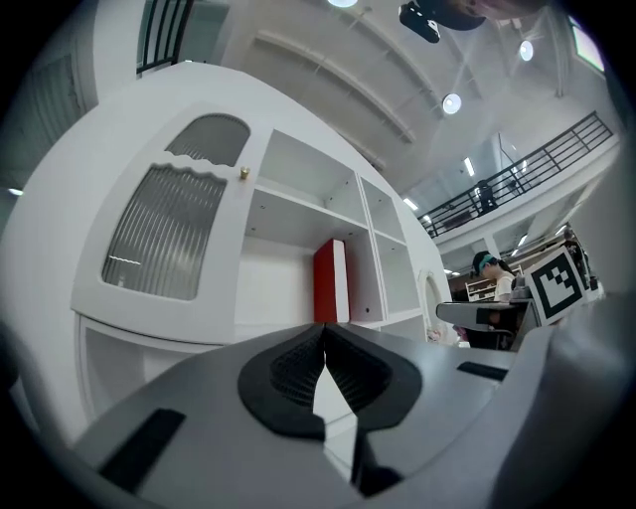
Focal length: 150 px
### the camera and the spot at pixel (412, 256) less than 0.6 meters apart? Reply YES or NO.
NO

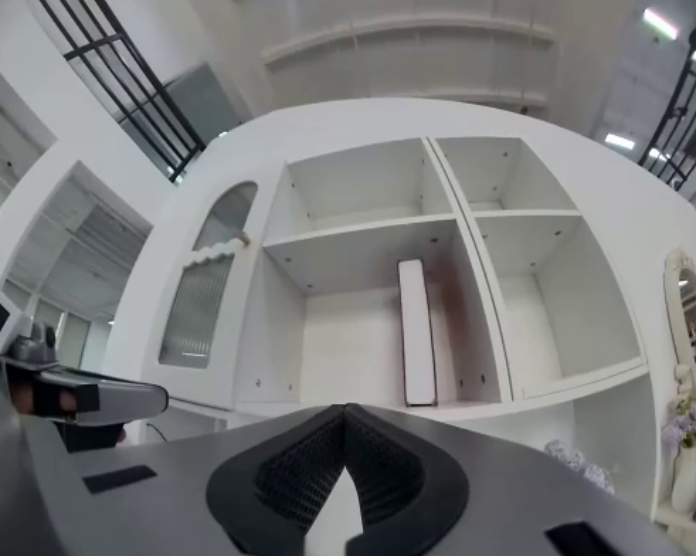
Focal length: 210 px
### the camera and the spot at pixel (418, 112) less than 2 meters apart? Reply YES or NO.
YES

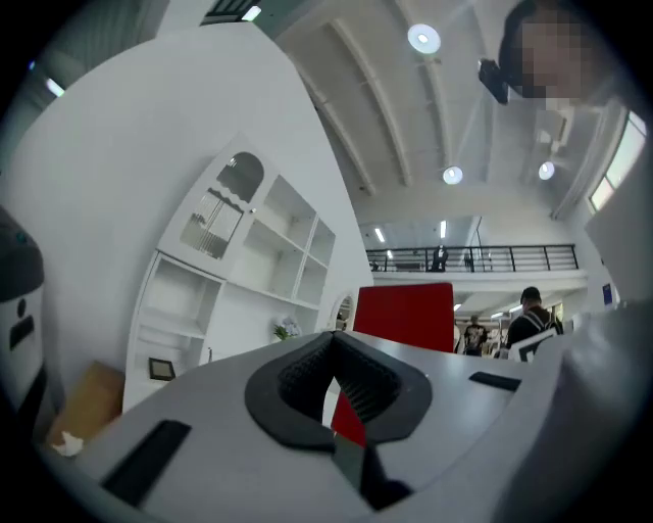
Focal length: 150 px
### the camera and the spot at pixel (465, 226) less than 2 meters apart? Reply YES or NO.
NO

